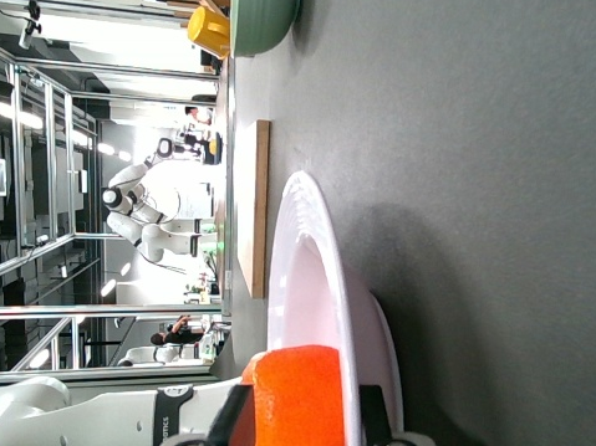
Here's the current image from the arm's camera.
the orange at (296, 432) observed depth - 19 cm
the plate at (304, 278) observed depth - 28 cm
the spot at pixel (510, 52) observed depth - 13 cm
